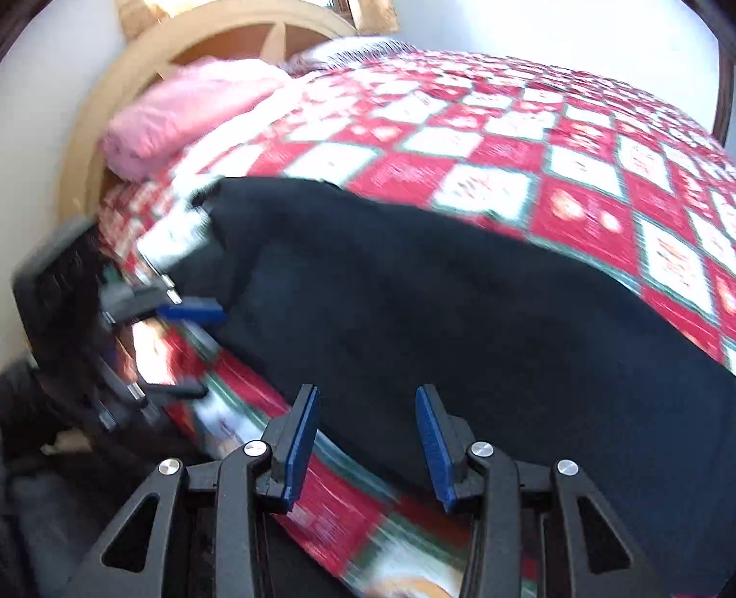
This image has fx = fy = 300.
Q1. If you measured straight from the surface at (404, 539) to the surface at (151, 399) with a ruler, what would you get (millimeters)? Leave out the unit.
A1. 159

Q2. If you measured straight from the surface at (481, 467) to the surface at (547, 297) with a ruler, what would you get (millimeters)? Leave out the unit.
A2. 102

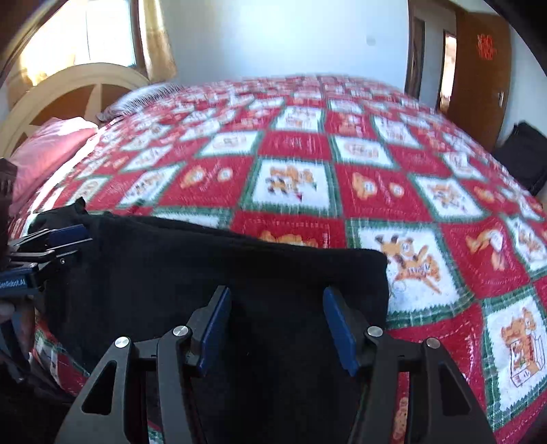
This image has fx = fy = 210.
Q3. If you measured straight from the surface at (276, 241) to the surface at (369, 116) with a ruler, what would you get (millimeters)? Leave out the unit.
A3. 413

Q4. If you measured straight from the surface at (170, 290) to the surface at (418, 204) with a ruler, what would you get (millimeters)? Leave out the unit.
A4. 233

